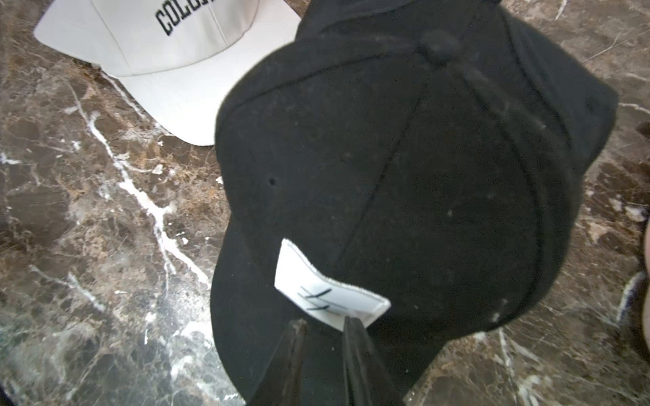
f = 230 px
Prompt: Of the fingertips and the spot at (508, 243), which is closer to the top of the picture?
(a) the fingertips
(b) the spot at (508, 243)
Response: b

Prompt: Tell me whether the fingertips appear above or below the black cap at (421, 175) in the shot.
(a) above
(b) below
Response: b

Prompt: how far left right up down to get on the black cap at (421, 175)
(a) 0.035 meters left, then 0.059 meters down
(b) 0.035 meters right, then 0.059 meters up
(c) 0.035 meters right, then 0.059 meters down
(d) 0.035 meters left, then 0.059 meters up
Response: b

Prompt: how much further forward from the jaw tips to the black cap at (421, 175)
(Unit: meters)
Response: 0.016 meters

